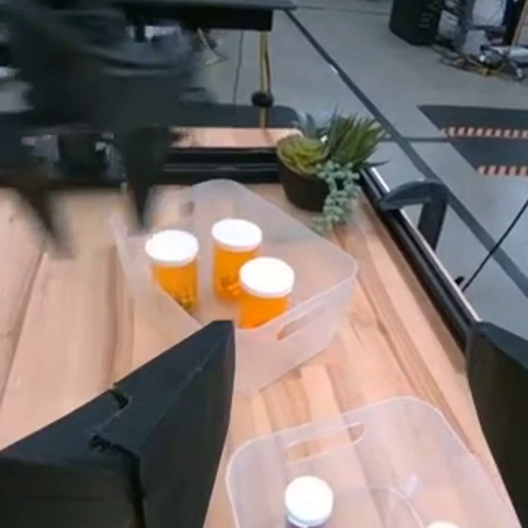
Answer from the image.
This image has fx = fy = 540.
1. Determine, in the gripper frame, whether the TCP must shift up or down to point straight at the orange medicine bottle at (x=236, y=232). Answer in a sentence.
Move down.
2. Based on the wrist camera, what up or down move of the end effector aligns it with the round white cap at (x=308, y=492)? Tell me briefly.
Just 7.0 inches down.
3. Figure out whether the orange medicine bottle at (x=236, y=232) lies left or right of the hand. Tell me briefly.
Easy: left.
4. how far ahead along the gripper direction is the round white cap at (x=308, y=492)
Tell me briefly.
About 5.4 inches, forward only.
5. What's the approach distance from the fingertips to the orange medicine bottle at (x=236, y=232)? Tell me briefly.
Looks like 14.6 inches.
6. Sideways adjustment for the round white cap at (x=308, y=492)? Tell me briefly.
Something like 0.4 inches to the left.
